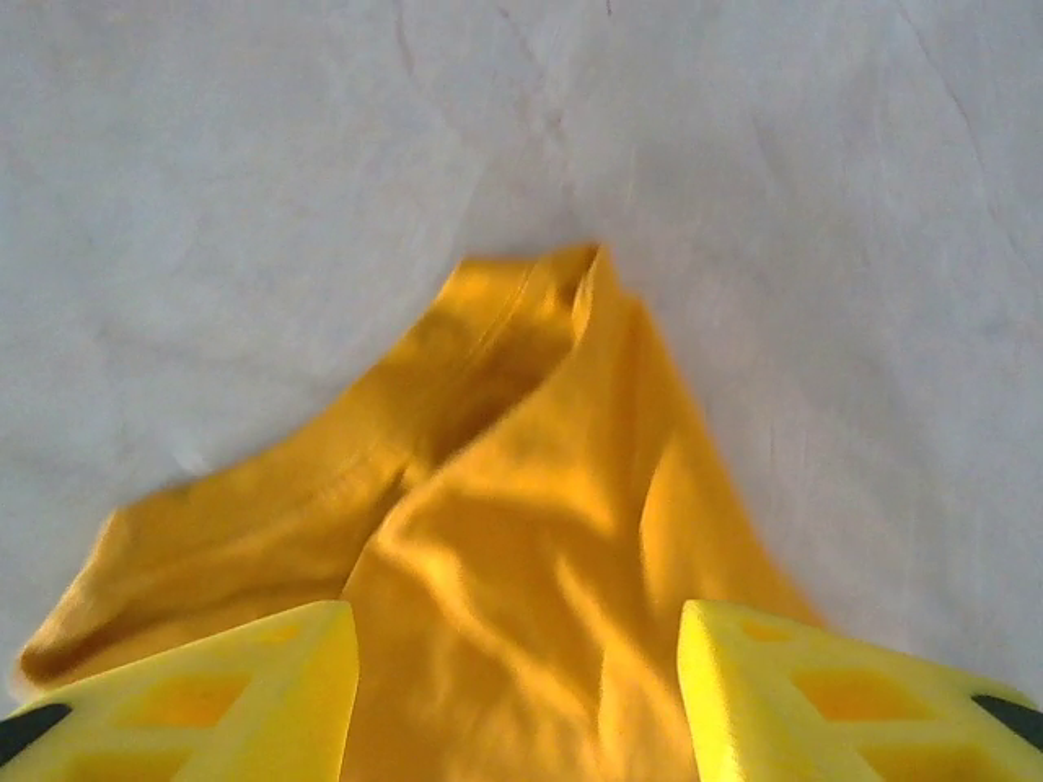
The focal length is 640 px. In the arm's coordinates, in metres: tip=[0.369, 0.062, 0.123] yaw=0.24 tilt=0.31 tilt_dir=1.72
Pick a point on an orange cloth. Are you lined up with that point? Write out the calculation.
Orange cloth: pixel (515, 500)
Spot straight below the gripper: (506, 481)
Error right in the picture: about 0.002 m
Error up in the picture: about -0.008 m
Picture right, in the arm's axes = (cos(yaw), sin(yaw)) = (cos(0.24), sin(0.24)) = (0.971, 0.238)
Picture up, in the arm's axes = (-sin(yaw), cos(yaw)) = (-0.238, 0.971)
Move = error right * picture right + error up * picture up = 0.002 * (0.971, 0.238) + (-0.008) * (-0.238, 0.971) = (0.004, -0.007) m
Goal = tip + move = (0.369, 0.062) + (0.004, -0.007) = (0.373, 0.055) m
Distance to move = sqrt(0.004^2 + (-0.007)^2) = 0.008 m
Lined up (within 0.02 m)? 0.008 < 0.02, so yes
